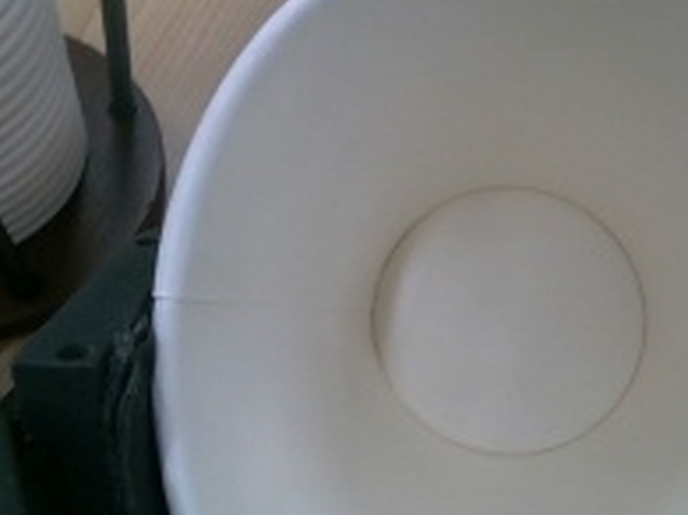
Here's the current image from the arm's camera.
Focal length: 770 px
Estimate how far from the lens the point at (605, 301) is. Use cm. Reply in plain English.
The estimated depth of the point at (605, 301) from the camera is 11.3 cm.
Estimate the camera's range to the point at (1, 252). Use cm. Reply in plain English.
In this image, the depth of the point at (1, 252) is roughly 18.6 cm.
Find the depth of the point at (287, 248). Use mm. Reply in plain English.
In camera coordinates, the point at (287, 248) has a depth of 91 mm.
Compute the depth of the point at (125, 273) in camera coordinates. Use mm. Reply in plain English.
Relative to the camera, the point at (125, 273) sits at a depth of 84 mm.
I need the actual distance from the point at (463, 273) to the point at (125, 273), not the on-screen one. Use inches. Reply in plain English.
The actual distance between the point at (463, 273) and the point at (125, 273) is close to 2.2 in.
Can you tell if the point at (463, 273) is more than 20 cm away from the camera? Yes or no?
No.
